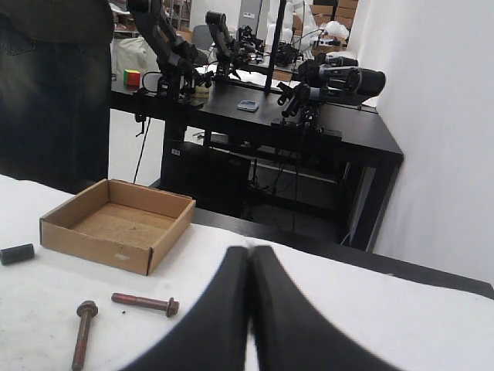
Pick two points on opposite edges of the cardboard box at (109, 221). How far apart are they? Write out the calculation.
Real size ≈ 16.4 cm
Edges: (56, 208), (177, 238)
Size in the image = √((177 - 56)² + (238 - 208)²) = 125 px
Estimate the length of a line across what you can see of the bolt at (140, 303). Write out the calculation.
Real size ≈ 7.0 cm
Edges: (116, 302), (178, 307)
Size in the image = √((178 - 116)² + (307 - 302)²) = 62 px
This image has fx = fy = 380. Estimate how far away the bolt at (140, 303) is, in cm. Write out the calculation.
Depth = focal length · real size / size in the image = 380 · 7.0 / 62 = 42.9 cm
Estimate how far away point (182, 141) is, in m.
2.161
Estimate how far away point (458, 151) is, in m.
0.840
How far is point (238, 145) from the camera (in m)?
2.419
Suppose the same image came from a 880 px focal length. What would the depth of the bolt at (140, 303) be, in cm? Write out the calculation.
Depth = focal length · real size / size in the image = 880 · 7.0 / 62 = 99.4 cm
